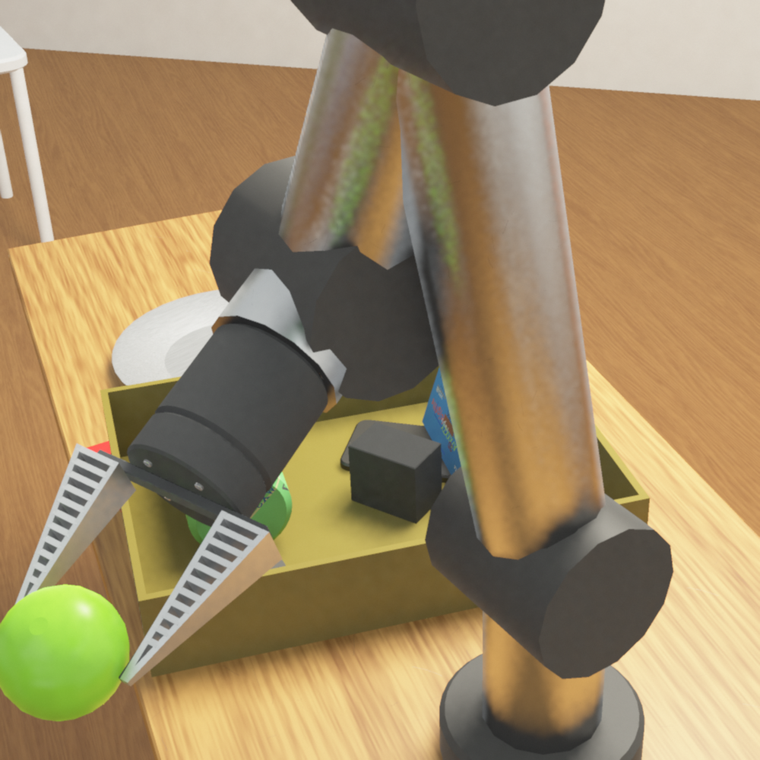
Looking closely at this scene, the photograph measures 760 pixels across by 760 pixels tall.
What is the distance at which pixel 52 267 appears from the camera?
5.283ft

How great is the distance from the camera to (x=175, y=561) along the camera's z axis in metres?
1.14

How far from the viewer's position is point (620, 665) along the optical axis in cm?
101.7

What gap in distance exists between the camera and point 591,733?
91.0 cm

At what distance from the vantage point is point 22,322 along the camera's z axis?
109.34 inches

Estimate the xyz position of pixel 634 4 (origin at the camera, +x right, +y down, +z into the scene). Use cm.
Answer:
(68.0, -100.3, 364.6)

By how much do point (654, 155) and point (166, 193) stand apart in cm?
120.6

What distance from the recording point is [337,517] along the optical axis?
1.18 m

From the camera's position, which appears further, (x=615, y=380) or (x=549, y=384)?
(x=615, y=380)

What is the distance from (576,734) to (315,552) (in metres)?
0.31

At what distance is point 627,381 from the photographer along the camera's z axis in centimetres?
250.4

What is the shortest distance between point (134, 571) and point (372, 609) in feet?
0.60

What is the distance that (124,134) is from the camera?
3634 mm

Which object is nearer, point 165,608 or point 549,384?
point 165,608

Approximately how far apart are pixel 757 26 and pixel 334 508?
2.80m

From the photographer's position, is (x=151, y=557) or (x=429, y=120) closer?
(x=429, y=120)

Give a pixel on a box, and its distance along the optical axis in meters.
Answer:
[395,472], 1.148 meters

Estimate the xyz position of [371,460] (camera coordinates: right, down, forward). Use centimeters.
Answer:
(-0.7, 6.8, 115.8)
